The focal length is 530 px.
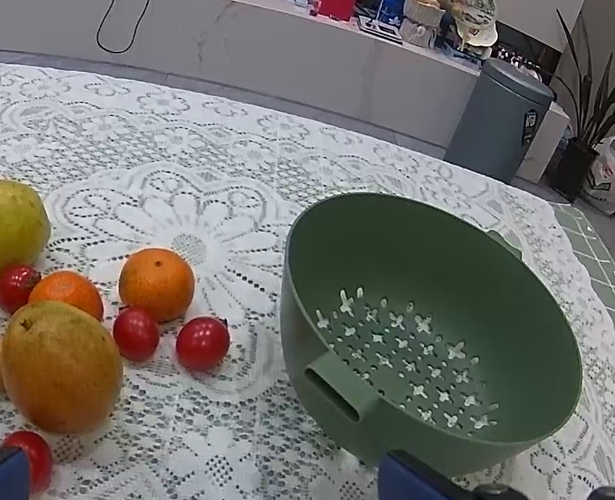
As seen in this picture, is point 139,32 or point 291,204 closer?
point 291,204

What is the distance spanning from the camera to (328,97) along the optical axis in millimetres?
1828

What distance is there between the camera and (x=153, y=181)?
18.09 inches

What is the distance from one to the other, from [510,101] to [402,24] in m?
0.531

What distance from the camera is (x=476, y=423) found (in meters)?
0.345

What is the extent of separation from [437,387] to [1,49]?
76.37 inches

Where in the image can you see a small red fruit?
(38,453)

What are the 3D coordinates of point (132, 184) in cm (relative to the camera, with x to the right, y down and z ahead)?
(-14.8, -5.9, 44.6)

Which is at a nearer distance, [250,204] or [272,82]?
[250,204]

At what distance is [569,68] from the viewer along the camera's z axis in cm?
194.2

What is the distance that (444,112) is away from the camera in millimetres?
1849

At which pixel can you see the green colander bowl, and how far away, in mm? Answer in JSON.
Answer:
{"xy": [539, 302], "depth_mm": 353}

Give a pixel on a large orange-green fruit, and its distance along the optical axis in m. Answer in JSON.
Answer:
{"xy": [61, 368], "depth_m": 0.216}

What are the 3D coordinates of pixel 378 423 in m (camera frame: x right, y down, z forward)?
(0.034, 0.077, 0.234)

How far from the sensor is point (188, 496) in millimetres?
246

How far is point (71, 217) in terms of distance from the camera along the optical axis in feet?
1.279

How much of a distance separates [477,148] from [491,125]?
0.332 feet

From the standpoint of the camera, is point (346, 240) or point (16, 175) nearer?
point (346, 240)

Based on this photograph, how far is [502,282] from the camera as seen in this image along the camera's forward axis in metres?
0.375

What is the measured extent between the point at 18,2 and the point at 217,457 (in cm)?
187.6
